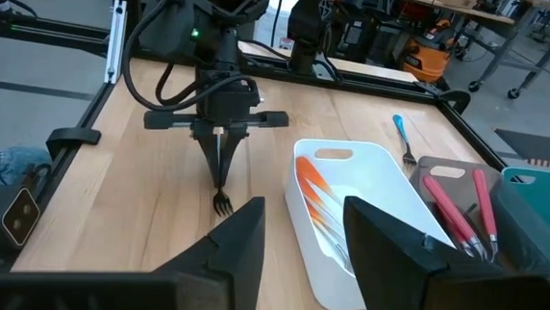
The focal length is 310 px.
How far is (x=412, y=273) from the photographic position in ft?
0.209

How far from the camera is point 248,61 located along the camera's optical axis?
0.666 metres

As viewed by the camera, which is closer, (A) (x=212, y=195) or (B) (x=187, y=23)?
(B) (x=187, y=23)

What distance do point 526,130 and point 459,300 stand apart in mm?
3609

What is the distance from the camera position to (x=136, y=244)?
32.6 cm

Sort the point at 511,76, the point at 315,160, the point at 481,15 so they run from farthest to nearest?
1. the point at 511,76
2. the point at 481,15
3. the point at 315,160

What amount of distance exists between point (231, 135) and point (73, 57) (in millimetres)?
2284

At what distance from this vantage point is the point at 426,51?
2837 millimetres

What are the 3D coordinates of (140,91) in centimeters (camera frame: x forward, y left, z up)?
(53.5, 23.1, 10.9)

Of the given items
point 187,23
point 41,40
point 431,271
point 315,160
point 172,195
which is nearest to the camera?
point 431,271

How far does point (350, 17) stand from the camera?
270.3 cm

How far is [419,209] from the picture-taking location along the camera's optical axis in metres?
0.361

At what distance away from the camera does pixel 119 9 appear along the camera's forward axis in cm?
54.7

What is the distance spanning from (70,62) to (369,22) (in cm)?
236.7

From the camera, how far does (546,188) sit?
19.38 inches

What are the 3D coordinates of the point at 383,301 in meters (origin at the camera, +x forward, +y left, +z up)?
(0.077, -0.027, -0.036)

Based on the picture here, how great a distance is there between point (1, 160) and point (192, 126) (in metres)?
0.482

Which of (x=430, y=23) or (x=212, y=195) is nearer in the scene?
(x=212, y=195)

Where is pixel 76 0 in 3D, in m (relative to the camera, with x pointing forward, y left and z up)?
(2.775, 1.792, 1.393)

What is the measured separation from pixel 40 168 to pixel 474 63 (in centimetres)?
466.2

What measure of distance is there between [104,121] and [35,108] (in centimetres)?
161.1

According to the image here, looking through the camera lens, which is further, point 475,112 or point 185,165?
point 475,112

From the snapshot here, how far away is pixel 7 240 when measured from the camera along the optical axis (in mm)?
276
